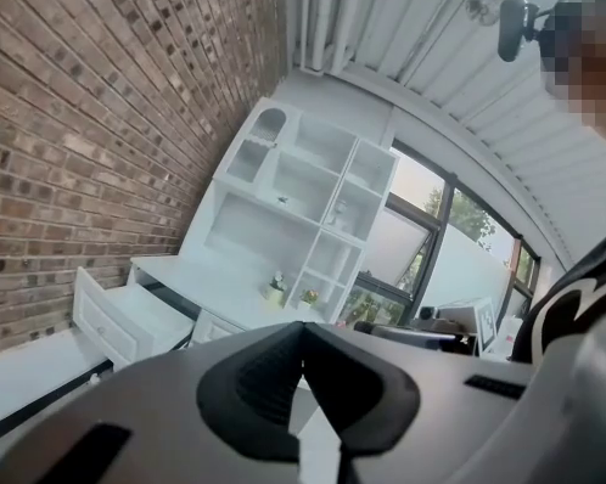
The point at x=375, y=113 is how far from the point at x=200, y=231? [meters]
They're about 1.78 meters apart.
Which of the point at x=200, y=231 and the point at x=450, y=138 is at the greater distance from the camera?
the point at x=450, y=138
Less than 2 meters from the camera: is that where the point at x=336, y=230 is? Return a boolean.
true
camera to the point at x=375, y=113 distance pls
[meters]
Maybe 1.42 meters.
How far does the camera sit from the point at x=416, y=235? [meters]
It's 1.79 meters away.
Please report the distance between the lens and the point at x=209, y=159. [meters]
The depth is 1.05 meters.
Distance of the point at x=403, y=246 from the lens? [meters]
The depth is 1.78 meters.
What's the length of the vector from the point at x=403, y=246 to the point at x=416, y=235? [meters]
Estimated: 0.21 meters.
